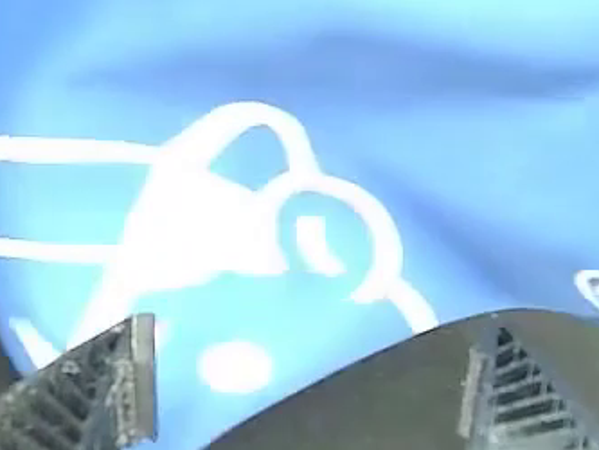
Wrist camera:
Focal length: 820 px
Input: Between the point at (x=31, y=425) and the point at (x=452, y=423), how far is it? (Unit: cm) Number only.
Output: 16.7
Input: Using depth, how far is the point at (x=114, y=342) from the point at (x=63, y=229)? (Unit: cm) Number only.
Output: 7.6
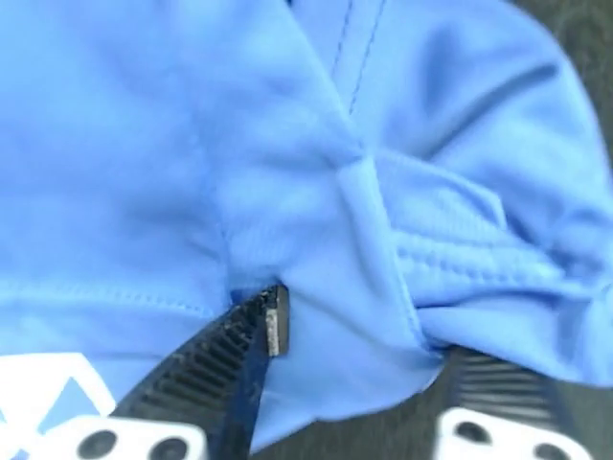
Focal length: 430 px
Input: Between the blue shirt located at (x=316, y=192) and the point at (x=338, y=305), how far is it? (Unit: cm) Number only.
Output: 3.1
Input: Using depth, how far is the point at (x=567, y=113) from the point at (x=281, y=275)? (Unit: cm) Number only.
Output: 8.3
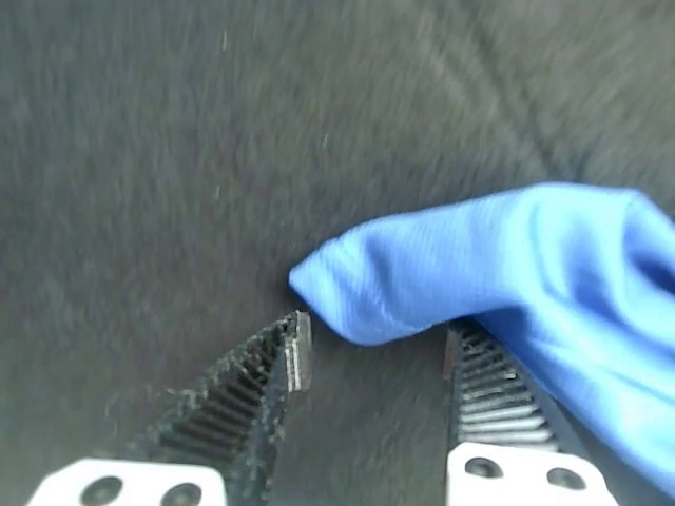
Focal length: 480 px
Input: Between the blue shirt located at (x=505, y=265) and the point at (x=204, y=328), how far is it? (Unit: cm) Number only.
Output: 10.1
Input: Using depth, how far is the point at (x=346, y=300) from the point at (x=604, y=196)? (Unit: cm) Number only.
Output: 7.5
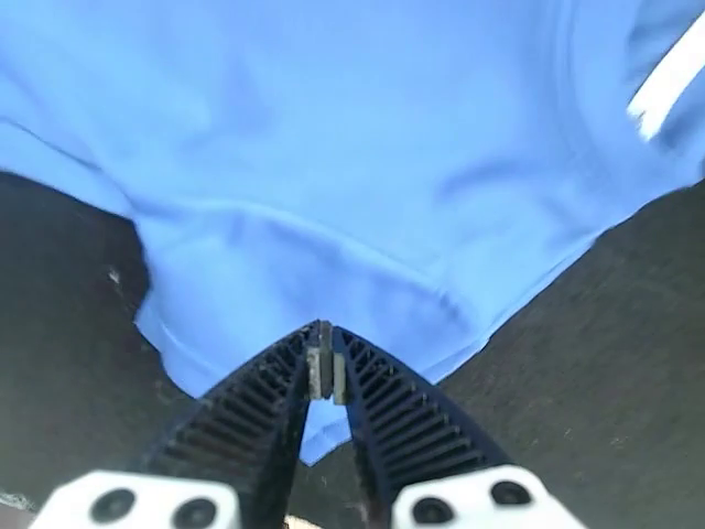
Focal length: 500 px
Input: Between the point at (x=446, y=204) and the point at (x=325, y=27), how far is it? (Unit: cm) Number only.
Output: 7.6
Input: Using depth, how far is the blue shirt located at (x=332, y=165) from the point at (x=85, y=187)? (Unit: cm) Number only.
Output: 9.6
